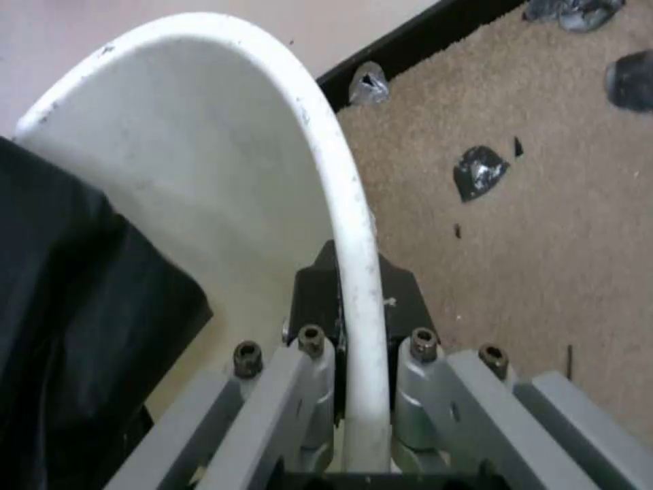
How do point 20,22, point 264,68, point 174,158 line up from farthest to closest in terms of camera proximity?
1. point 20,22
2. point 174,158
3. point 264,68

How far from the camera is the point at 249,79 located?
0.150 m

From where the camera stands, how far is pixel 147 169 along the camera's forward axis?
8.06 inches

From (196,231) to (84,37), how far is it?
1.026 feet

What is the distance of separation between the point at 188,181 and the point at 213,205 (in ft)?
0.061

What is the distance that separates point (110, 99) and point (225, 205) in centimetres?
7.6

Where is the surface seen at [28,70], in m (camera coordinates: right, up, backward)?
(-0.364, 0.163, -0.402)

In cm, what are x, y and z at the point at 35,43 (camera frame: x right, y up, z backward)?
(-34.1, 17.9, -38.4)

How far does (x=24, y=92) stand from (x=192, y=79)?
1.350 ft

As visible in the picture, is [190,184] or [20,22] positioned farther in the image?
[20,22]

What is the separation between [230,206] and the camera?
21.6cm

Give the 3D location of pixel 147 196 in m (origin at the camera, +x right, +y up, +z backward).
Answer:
(-0.116, 0.025, -0.214)

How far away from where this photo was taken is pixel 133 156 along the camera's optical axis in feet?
0.652

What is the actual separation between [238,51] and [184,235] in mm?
120

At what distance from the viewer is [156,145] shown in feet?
0.643

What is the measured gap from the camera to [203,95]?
17.3 cm

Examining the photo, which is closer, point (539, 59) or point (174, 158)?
point (174, 158)

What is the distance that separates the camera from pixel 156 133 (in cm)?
19.2

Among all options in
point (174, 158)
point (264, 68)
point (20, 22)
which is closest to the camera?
point (264, 68)

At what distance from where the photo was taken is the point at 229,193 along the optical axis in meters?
0.210

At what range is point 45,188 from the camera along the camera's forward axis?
159 millimetres

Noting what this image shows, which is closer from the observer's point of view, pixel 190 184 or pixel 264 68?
pixel 264 68

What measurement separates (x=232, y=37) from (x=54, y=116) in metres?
0.115
